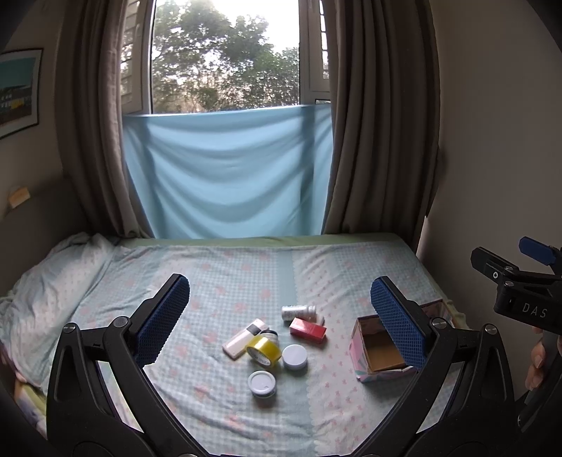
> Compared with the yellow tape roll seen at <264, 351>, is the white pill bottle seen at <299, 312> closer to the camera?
no
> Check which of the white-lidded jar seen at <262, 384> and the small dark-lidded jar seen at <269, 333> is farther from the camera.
the small dark-lidded jar
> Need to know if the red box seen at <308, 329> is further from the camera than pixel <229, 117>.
no
